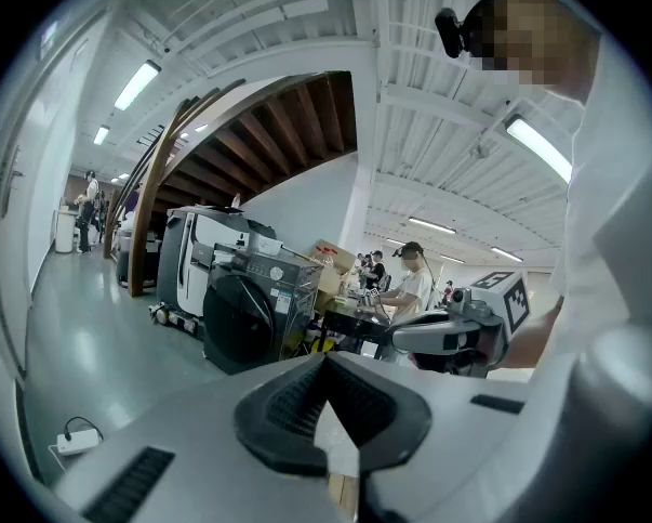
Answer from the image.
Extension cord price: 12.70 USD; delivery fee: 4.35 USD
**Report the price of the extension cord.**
12.70 USD

**camera to pixel (281, 229) distance pls
In feet, please. No need to be exact. Spell it out.**
eight feet

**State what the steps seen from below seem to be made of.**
wood

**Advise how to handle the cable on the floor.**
Move it aside to avoid tripping

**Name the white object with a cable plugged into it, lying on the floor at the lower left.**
a power strip

